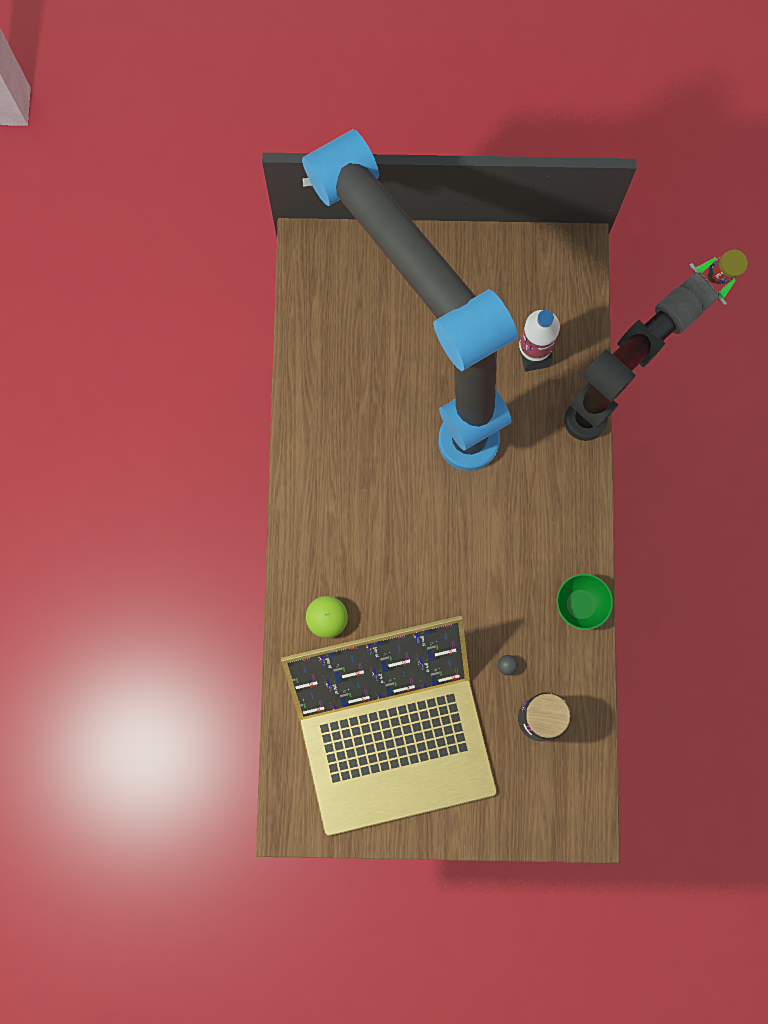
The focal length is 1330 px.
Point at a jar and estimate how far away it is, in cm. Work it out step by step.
Location: (544, 717)
Opposite edges: (519, 723), (569, 710)
Size in the image = sqrt((569 - 519)^2 + (723 - 710)^2) = 52 px
Actual size: about 9.4 cm
Distance from the camera = focal length * actual size / size in the image = 1330 * 9.4 / 52 = 240.4 cm
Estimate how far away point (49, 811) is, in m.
3.379
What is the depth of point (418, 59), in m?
3.792
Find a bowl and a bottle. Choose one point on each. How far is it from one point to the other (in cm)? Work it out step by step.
Bowl: pixel (584, 601), depth: about 258.3 cm
Bottle: pixel (539, 335), depth: about 248.3 cm
Offset in the image plane: about 51.3 cm
Depth offset = 258.3 - 248.3 = 10.0 cm
Total distance = sqrt(offset in the image plane^2 + depth offset^2) = sqrt(51.3^2 + 10.0^2) = 52.3 cm
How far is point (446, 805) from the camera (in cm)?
249.9
